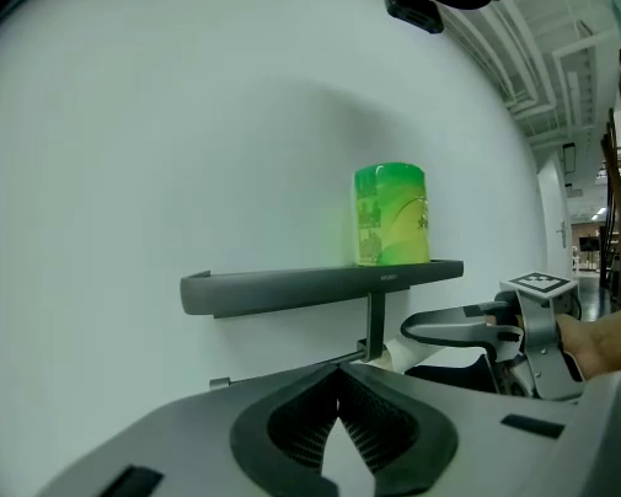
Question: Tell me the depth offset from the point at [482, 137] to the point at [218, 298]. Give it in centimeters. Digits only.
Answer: -36.4

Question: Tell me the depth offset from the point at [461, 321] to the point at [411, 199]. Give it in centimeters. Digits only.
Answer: 3.9

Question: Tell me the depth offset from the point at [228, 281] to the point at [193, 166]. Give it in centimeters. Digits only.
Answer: 8.5

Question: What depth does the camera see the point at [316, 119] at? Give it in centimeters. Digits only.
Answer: 24.0

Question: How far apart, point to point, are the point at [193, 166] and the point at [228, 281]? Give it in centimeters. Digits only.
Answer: 15.9

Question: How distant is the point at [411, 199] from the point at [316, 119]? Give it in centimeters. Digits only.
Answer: 17.9

